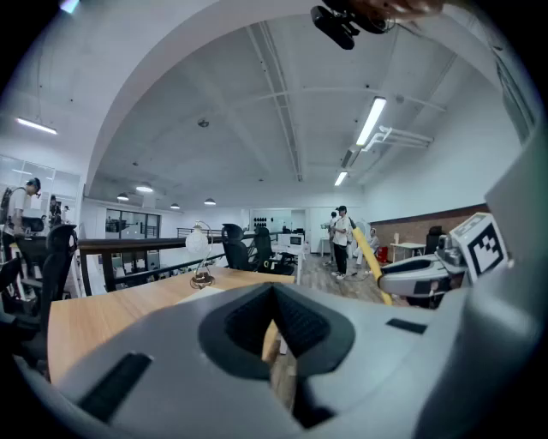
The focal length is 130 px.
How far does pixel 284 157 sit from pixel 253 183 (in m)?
2.308

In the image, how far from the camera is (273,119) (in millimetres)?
2419

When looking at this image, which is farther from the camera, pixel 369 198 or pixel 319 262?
pixel 369 198

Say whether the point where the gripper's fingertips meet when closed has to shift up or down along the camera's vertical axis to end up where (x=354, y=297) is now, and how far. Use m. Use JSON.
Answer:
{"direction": "down", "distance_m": 1.265}

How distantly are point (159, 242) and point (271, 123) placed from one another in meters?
3.023

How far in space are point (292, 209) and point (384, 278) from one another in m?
5.549

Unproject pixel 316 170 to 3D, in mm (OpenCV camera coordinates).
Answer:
(1630, -1818, 4529)

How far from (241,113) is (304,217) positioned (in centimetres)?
441.9

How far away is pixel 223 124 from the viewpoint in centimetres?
242.6

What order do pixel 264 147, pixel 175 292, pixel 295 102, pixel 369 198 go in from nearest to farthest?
pixel 175 292 < pixel 295 102 < pixel 264 147 < pixel 369 198

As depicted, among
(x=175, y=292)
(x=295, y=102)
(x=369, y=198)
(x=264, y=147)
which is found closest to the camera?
(x=175, y=292)

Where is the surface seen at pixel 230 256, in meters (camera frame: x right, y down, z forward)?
(-0.440, 0.399, 1.286)

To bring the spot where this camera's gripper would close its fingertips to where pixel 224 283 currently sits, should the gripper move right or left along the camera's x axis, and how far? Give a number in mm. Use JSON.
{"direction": "left", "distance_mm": 321}

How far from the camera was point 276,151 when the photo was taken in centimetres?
360.3

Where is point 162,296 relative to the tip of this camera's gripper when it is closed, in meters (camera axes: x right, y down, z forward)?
(-0.567, 0.339, 0.364)

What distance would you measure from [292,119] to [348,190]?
4139 millimetres

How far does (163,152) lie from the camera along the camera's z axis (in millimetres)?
2992

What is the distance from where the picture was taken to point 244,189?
230.66 inches

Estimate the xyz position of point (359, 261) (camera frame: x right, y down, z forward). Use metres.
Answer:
(2.662, 1.308, 3.445)

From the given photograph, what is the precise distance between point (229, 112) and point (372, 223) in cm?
584.4

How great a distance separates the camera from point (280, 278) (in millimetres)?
910

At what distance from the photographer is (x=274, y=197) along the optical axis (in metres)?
5.619

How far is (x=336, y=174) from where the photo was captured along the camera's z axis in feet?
15.279

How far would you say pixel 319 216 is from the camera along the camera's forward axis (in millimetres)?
5292

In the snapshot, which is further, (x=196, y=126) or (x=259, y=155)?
(x=259, y=155)

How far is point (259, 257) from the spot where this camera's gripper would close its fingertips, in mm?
2045
